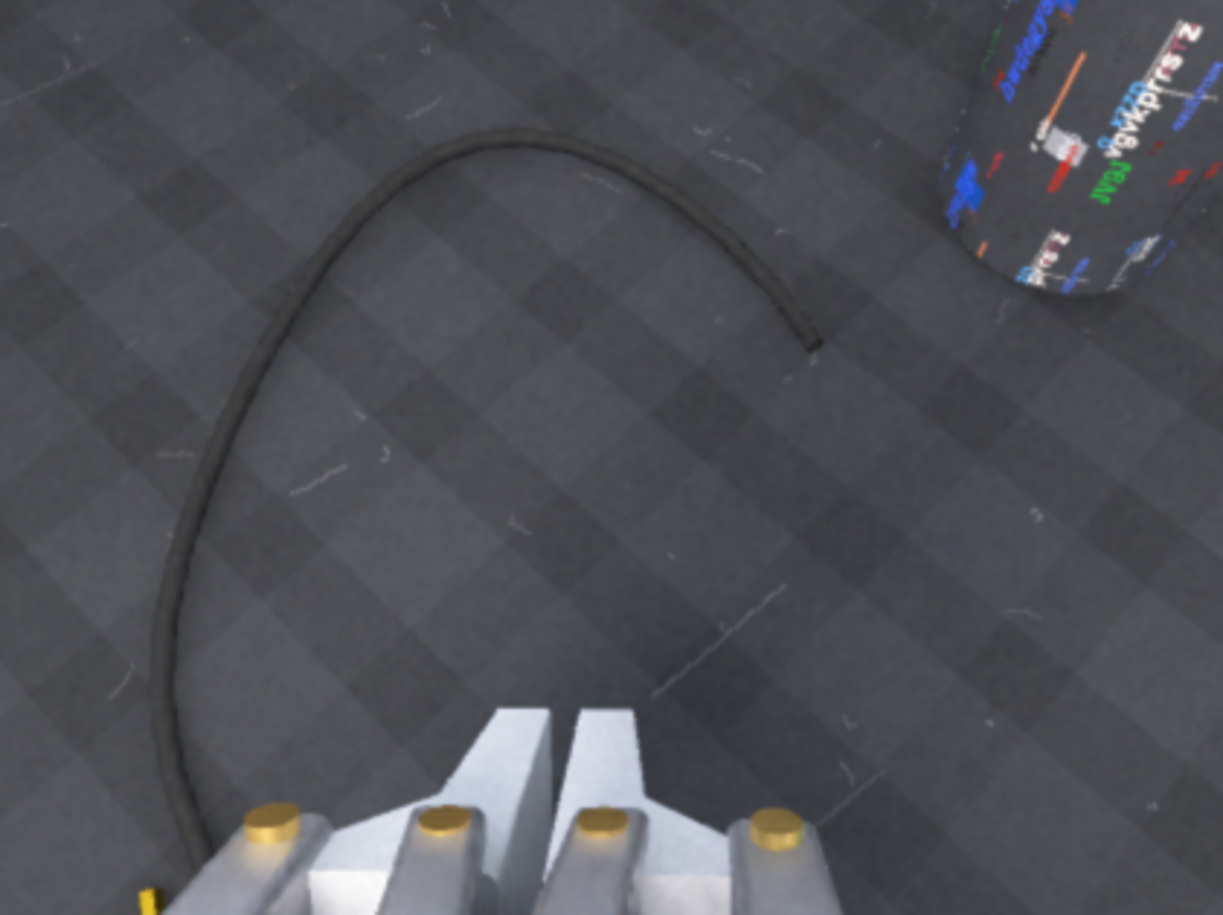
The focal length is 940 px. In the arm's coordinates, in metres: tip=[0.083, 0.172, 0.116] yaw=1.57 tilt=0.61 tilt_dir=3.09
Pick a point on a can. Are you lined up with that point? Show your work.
Can: at (1163, 50)
Spot straight below the gripper: (593, 843)
Gap right in the image ≈ 0.110 m
Gap up in the image ≈ 0.144 m
Image right, in the arm's axes = (cos(yaw), sin(yaw)) = (cos(1.57), sin(1.57)) = (0.001, 1.000)
Image up, in the arm's axes = (-sin(yaw), cos(yaw)) = (-1.000, 0.001)
Move = gap right · image right + gap up · image up = 0.110 · (0.001, 1.000) + 0.144 · (-1.000, 0.001) = (-0.144, 0.110) m
Target = tip + move = (0.083, 0.172) + (-0.144, 0.110) = (-0.061, 0.282) m
Distance to move = √((-0.144)² + 0.110²) = 0.181 m
Lined up (within 0.02 m)? 0.181 ≥ 0.02, so no
